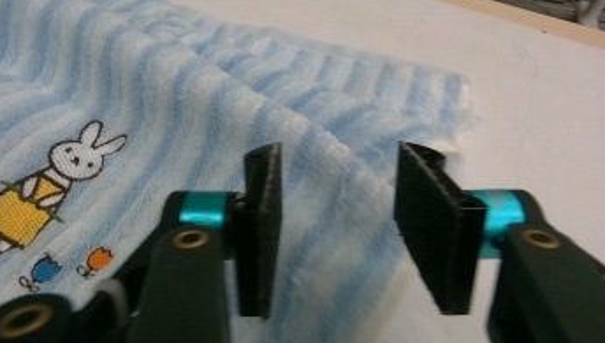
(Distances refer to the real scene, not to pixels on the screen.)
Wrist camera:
How far is the spot at (264,16) from the spot at (322,245)?
20 centimeters
How far is the spot at (143,252) from the spot at (92,164)?
10 centimeters
How far is the spot at (238,9) from the spot at (408,197)?
23 centimeters
Who's farther from the camera here, the spot at (264,16) or the spot at (92,164)?
the spot at (264,16)
How far does the spot at (143,252) lie from the point of view of this shot?
6 centimeters
